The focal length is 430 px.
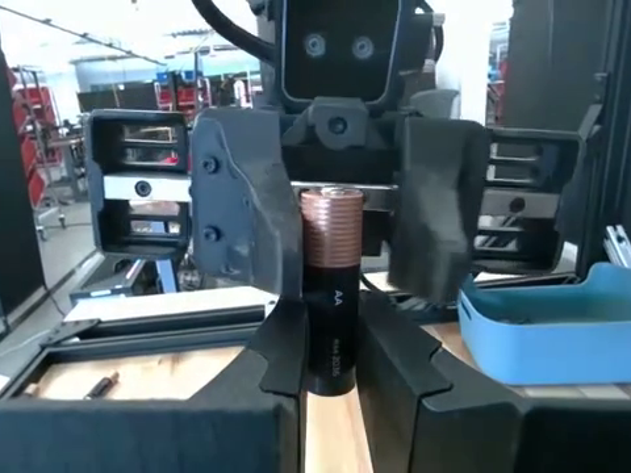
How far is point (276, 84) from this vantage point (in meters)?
0.171

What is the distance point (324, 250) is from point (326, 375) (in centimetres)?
2.9

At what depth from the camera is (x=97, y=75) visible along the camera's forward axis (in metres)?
4.261

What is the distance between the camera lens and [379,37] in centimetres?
16.6

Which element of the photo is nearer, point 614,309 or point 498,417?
point 498,417

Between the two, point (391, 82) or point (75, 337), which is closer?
point (391, 82)

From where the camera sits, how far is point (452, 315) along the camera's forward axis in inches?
22.40

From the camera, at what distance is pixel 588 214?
0.554 metres

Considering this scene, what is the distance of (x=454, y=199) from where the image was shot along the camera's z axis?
117 millimetres

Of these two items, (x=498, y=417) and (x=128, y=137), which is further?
(x=128, y=137)

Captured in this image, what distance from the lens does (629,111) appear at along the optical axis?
50.9 cm

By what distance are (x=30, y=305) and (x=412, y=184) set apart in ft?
10.742

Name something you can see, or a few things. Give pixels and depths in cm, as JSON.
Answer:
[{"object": "upright copper-topped AA battery", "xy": [331, 296], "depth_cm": 9.2}]

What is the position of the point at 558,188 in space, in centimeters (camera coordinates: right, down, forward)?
(9.4, -1.9, 17.0)

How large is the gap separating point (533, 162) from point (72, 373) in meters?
0.545

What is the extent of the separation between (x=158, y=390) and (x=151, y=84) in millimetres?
4474

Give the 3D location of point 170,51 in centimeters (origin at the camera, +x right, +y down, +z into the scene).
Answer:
(-148.2, -188.3, 426.9)

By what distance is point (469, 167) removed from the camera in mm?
147
